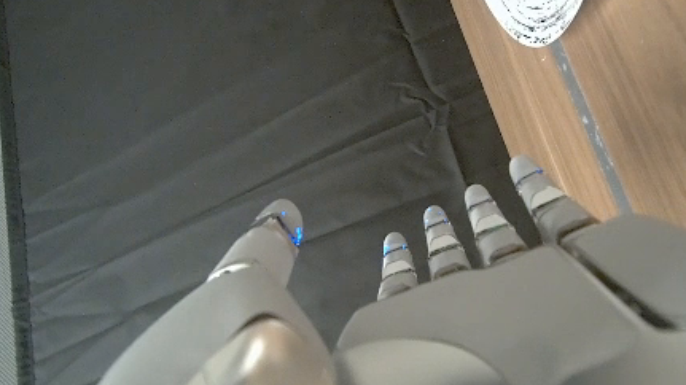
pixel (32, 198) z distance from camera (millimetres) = 771
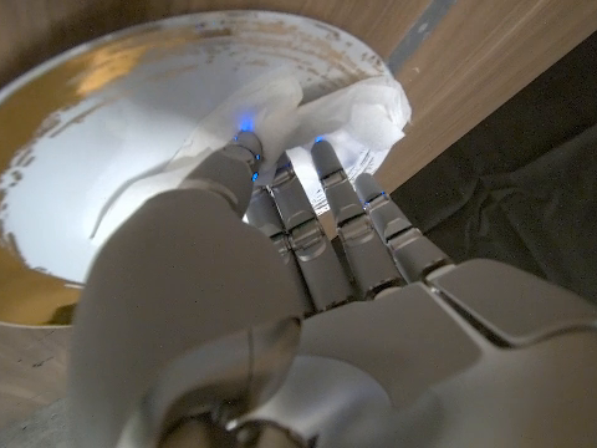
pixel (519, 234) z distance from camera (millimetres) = 349
